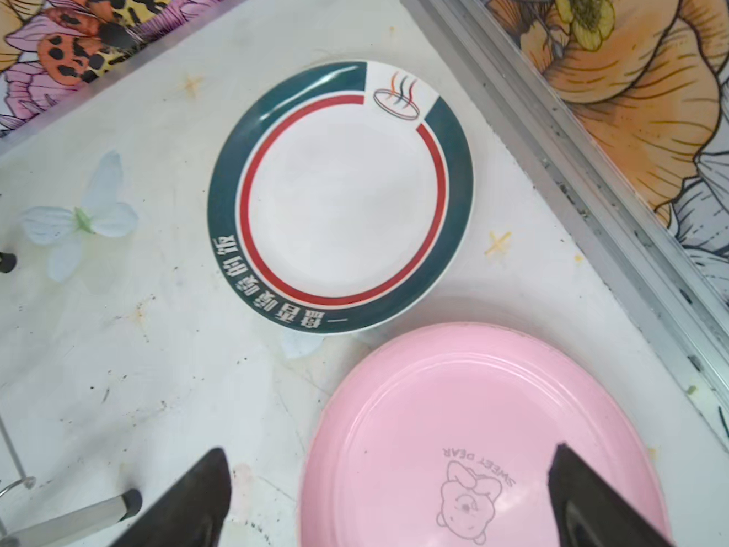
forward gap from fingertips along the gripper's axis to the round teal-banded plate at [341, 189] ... 9 in
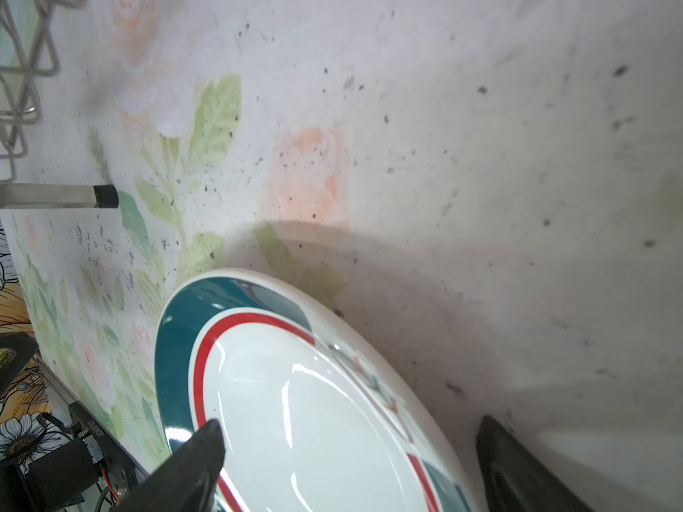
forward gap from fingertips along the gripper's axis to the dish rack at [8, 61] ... 11 in
